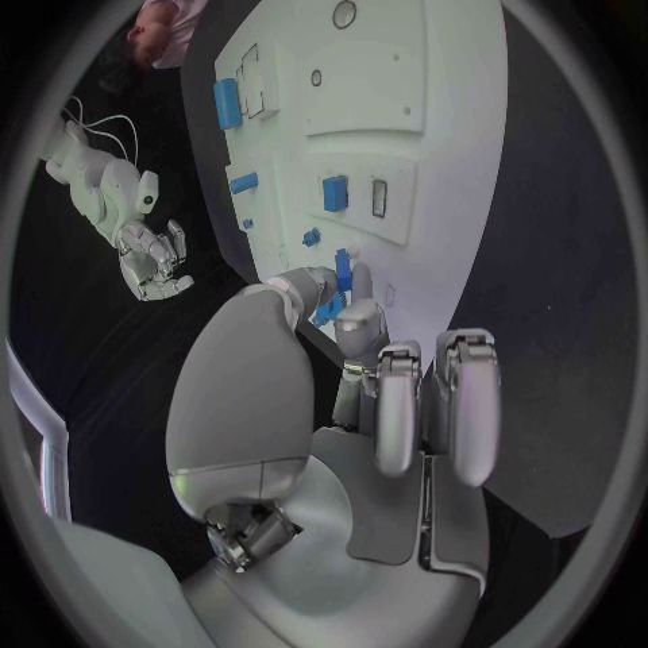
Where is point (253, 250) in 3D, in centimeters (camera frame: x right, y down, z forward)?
(-15.2, -12.5, 36.1)

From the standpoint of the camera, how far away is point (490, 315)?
0.118 m

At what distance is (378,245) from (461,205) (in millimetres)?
78

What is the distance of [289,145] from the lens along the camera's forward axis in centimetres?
16.0

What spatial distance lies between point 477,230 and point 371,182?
0.275 feet

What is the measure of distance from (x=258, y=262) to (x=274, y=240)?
129 mm

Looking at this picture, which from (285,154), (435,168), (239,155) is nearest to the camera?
(435,168)

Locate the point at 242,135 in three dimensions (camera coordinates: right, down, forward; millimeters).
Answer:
(-119, -216, 196)

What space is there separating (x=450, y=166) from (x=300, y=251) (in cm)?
19.8

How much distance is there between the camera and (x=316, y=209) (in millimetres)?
180

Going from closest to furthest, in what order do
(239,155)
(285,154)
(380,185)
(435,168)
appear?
(435,168) < (380,185) < (285,154) < (239,155)

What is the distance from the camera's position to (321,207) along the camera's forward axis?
17.4 centimetres

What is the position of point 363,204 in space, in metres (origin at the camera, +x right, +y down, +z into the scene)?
(0.032, -0.081, 0.143)

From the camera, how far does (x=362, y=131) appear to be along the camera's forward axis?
0.111 metres

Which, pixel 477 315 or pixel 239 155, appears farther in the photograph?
pixel 239 155

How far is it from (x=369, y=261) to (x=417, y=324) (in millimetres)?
71

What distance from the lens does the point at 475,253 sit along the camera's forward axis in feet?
0.343

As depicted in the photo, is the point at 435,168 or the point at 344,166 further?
the point at 344,166

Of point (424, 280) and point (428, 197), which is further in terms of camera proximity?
point (424, 280)

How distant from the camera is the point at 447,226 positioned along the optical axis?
11.0cm

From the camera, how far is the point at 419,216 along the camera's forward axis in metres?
0.121

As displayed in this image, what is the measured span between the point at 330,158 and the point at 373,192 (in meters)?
0.047

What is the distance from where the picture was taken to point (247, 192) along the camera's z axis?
9.54 inches
